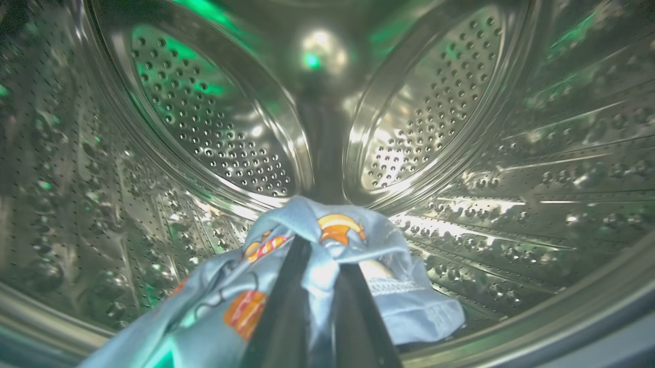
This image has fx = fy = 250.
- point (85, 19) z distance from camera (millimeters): 200
